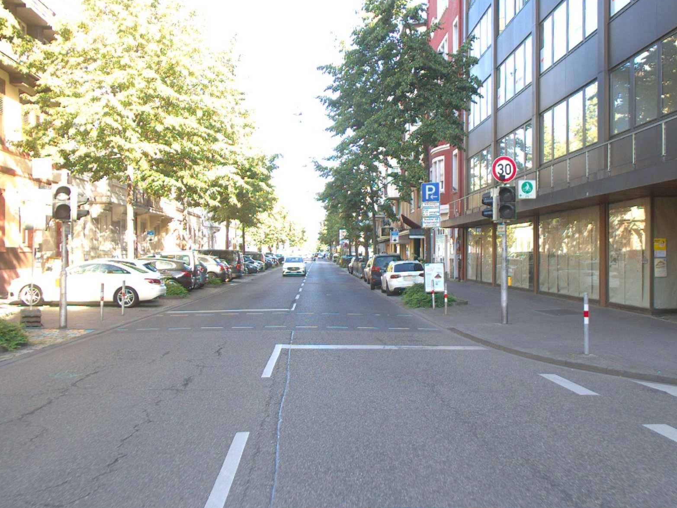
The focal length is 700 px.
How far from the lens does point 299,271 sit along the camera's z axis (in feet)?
182

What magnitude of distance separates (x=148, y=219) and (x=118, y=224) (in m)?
7.29

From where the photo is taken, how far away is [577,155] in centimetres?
2111

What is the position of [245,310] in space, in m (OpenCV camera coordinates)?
(-2.88, 1.65, 21.84)

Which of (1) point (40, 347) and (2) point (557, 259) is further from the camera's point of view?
(2) point (557, 259)

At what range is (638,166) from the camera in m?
14.7

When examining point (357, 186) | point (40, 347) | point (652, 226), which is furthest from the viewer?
point (357, 186)

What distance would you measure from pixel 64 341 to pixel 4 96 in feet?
56.4

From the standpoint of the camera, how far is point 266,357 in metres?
11.2

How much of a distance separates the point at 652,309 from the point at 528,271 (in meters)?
10.1

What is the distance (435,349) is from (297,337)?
2.97 metres

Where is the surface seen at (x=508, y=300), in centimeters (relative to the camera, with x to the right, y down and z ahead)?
(587, 152, 2386)

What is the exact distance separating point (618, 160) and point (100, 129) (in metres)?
18.2

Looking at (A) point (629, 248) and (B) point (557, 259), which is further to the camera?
(B) point (557, 259)

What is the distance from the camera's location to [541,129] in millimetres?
24942

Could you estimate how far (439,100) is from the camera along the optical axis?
2565 cm

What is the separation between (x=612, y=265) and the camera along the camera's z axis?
1875 centimetres

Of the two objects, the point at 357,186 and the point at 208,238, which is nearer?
the point at 357,186

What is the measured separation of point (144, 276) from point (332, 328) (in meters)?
8.64

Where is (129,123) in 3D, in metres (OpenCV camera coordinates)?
(-7.05, -4.22, 23.96)

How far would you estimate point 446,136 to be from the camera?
73.9 feet

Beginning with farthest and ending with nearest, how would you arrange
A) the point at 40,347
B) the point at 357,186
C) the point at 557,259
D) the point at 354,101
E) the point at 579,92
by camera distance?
the point at 357,186, the point at 354,101, the point at 557,259, the point at 579,92, the point at 40,347

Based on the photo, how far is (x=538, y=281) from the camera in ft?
82.1
